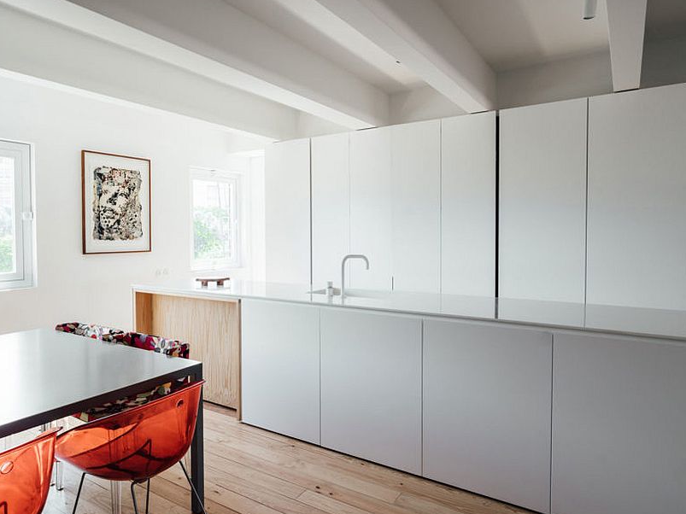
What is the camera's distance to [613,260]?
374 cm

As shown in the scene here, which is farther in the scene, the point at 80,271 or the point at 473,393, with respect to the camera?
the point at 80,271

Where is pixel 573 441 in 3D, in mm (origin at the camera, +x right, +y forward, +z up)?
(978, 2228, -800)

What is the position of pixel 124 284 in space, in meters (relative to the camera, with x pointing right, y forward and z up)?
(-2.19, 4.72, -0.28)

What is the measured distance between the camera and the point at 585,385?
2.20 m

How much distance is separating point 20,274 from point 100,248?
751mm

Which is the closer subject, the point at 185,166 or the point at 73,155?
the point at 73,155

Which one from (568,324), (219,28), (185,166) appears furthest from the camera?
(185,166)

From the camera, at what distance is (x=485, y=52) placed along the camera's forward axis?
4.27 meters

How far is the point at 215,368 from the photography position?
359 cm

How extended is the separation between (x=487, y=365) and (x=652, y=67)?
318 cm

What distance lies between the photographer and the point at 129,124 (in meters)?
4.78

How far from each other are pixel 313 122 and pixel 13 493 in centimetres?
495

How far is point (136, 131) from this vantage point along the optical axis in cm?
486

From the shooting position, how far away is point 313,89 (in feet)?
12.8

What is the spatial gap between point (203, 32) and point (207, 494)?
2520 mm

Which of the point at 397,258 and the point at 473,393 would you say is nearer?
the point at 473,393

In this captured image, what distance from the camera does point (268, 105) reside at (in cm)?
517

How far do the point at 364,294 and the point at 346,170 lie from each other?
1.91 m

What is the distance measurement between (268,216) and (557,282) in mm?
2829

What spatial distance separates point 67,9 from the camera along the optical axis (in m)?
2.20

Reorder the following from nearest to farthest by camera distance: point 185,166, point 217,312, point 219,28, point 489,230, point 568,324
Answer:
point 568,324
point 219,28
point 217,312
point 489,230
point 185,166

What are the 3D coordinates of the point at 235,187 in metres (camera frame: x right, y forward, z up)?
(-1.43, 6.43, 0.91)
